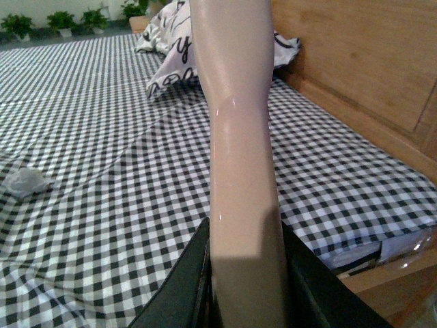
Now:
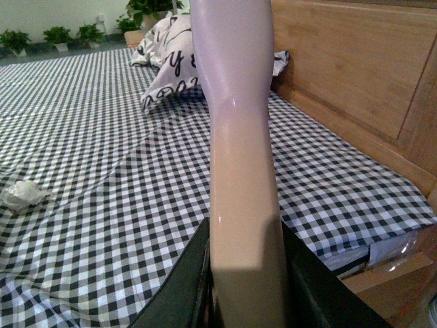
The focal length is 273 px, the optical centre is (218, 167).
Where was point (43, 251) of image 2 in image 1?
[47, 239]
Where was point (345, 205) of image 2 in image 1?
[358, 199]
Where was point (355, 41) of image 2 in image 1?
[372, 28]
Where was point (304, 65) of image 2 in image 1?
[316, 53]
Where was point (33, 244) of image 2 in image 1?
[37, 233]
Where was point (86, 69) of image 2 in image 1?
[90, 55]
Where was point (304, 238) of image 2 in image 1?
[315, 232]
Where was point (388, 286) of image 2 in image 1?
[398, 283]
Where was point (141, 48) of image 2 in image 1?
[146, 34]
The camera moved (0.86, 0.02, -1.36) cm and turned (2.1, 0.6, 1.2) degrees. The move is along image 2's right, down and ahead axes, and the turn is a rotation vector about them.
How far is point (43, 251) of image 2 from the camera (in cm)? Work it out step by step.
Match in image 1: (47, 239)
Lens distortion: small
Without the rotation = (47, 239) rotated by (-2.1, -0.6, -1.2) degrees = (43, 254)
Parallax in y = 254 - 251 = 3 px, too small to triangulate
Estimated depth ≈ 38.3 cm
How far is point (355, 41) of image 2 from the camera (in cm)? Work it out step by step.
Match in image 1: (372, 28)
Lens distortion: small
Without the rotation = (372, 28) rotated by (-2.1, -0.6, -1.2) degrees = (363, 38)
Parallax in x = 363 - 355 = 8 px, too small to triangulate
Estimated depth ≈ 52.4 cm
